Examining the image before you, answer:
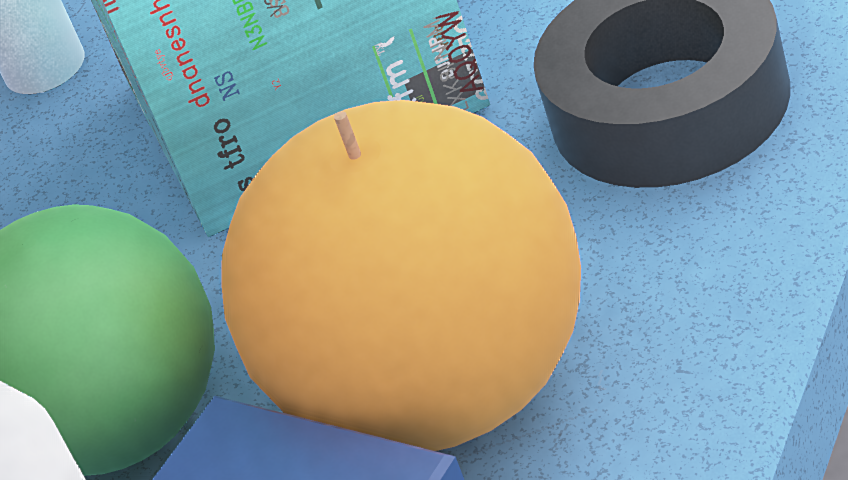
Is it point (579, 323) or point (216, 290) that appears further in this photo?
point (216, 290)

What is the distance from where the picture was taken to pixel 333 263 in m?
0.455

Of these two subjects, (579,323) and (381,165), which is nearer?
(381,165)

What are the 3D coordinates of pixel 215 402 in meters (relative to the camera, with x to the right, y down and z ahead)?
(-0.041, 0.032, 0.477)

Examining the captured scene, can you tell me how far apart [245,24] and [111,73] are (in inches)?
3.90

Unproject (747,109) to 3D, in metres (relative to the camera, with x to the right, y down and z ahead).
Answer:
(0.071, -0.029, 0.531)

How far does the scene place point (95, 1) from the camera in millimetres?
569

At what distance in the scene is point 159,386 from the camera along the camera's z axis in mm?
489

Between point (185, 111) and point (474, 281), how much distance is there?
0.115 metres

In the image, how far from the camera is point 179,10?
1.731ft

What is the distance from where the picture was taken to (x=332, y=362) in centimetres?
45.8

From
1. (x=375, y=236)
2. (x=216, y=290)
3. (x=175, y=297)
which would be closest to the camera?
(x=375, y=236)

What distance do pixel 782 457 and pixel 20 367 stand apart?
0.152 meters

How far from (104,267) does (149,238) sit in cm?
1.6

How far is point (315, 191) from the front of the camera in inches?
18.23

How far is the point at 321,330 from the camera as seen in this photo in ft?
1.497

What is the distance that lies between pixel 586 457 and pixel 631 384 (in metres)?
0.021

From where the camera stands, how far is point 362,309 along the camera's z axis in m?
0.453

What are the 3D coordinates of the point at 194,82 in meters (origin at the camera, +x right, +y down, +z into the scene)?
(-0.051, -0.035, 0.540)

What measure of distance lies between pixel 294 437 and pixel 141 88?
10.9 cm

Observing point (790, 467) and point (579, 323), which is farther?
point (579, 323)

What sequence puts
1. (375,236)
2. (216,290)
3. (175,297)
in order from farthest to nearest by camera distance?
(216,290), (175,297), (375,236)

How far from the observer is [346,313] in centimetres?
45.4
